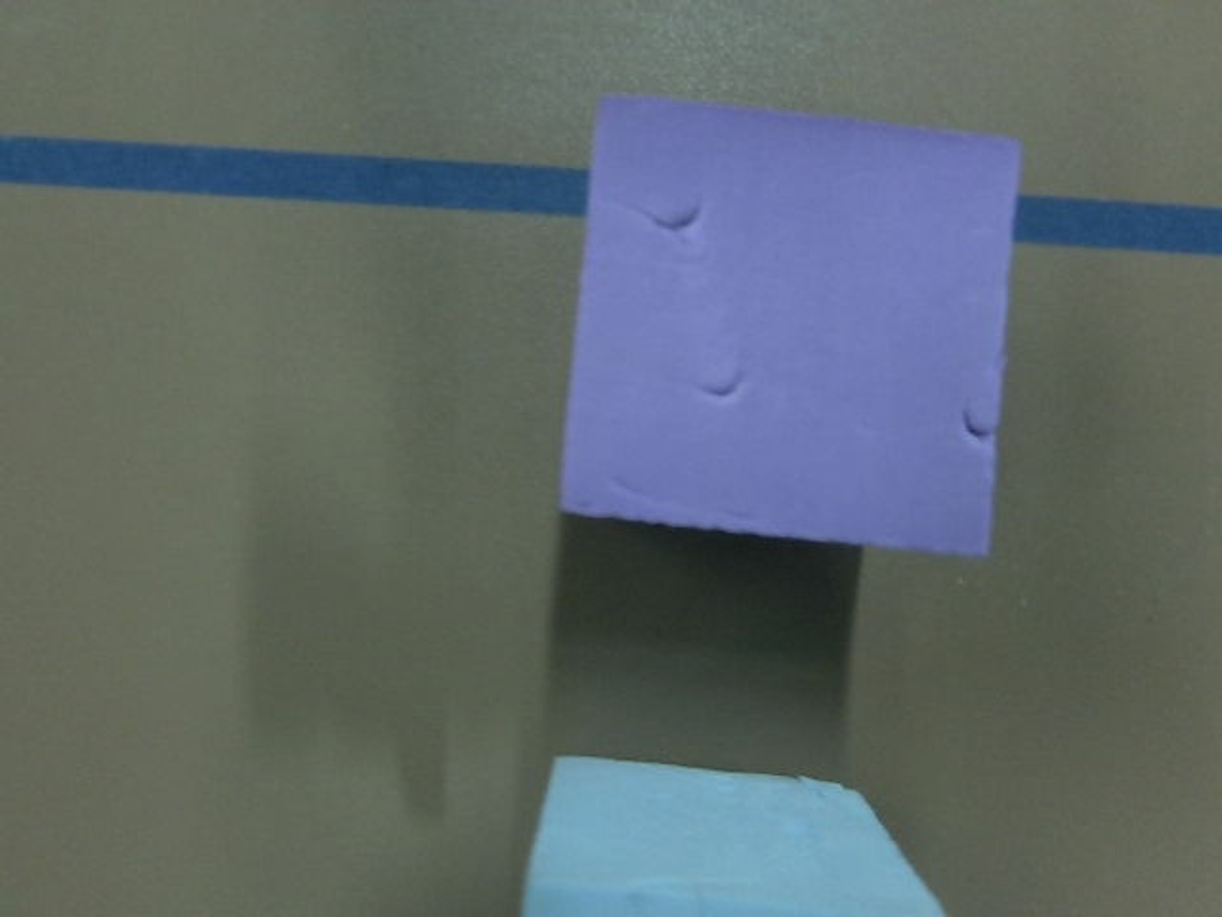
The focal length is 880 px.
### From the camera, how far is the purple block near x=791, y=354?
4.9in, roughly.

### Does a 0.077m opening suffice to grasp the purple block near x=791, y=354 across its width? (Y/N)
Y

